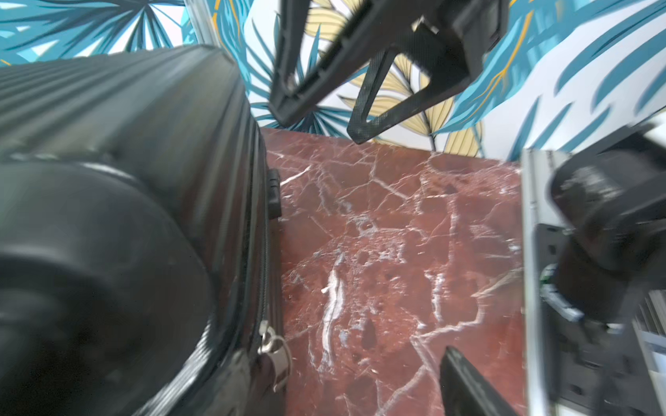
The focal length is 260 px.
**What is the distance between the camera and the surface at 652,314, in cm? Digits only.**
23.0

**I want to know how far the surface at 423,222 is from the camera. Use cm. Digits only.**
36.8

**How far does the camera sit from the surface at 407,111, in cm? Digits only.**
19.0

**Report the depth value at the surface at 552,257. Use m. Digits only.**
0.294

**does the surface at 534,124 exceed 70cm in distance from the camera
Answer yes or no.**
no

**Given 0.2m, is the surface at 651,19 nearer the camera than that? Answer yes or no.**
no

